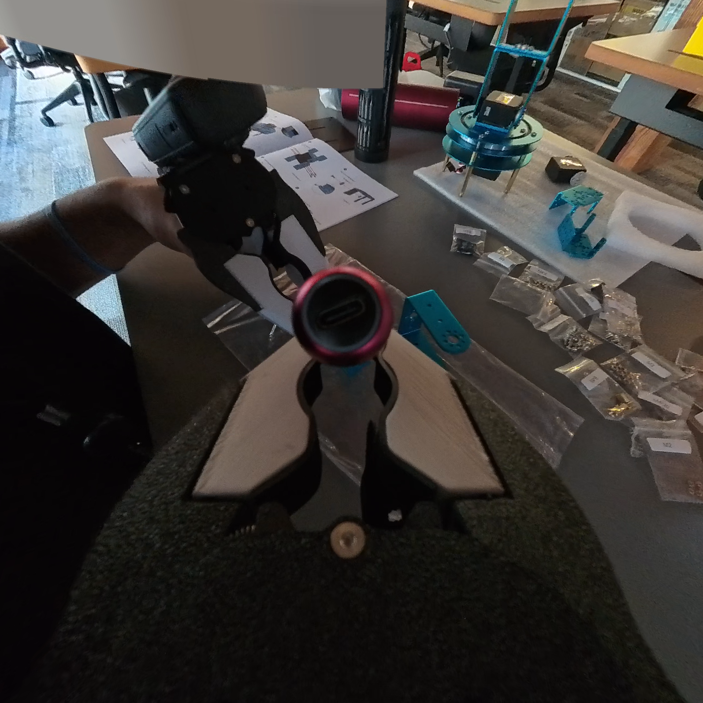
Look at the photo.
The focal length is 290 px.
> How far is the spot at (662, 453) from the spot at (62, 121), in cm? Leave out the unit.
360.9
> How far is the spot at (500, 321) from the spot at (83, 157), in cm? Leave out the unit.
280.3
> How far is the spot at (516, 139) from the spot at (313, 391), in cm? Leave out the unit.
43.2
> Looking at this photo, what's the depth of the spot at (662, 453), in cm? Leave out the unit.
23.1
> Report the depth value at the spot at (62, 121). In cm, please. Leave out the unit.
221.6
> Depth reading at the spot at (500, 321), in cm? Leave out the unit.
30.4
